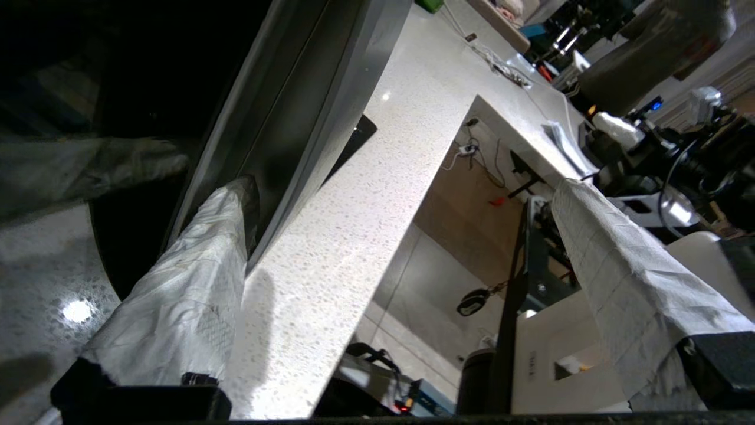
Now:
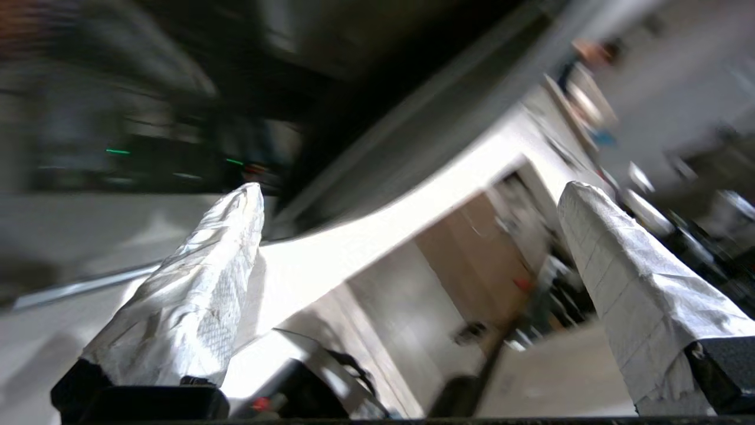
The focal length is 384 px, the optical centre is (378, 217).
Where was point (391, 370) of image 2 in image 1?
[401, 332]
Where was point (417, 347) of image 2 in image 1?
[420, 302]
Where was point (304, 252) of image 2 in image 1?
[277, 360]
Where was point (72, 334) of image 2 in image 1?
out of view
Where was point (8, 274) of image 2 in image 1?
out of view
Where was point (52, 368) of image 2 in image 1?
out of view
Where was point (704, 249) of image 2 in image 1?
[683, 148]
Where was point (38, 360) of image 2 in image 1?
out of view
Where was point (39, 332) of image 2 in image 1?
out of view
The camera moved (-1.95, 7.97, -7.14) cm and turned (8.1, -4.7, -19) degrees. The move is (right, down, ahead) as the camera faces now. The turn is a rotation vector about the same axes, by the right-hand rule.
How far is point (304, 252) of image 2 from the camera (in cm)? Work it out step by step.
Match in image 1: (277, 360)
Lens distortion: small
Corrected for the turn = (277, 360) rotated by (-8.1, 4.7, 19) degrees = (254, 382)
Shift in y = 382 − 252 = 130 px
Pixels from centre = 382 − 217 = 165 px
Depth = (focal length × move down − pixels from centre × move ahead) / shift = (384 × 7.97 − 165 × (-7.14)) / 130 = (3060.48 − (-1178.1)) / 130 = 4238.58 / 130 = 32.6 cm
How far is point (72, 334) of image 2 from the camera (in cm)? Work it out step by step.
Match in image 1: out of view, so can't triangulate
Depth ≈ 20.1 cm
